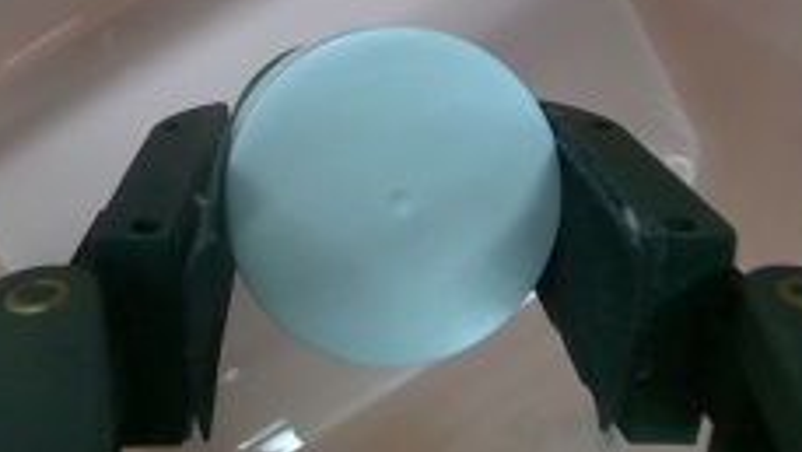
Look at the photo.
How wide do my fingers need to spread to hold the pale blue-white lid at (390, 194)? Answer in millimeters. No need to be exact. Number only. 39
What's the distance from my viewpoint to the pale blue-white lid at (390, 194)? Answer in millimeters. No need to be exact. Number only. 90
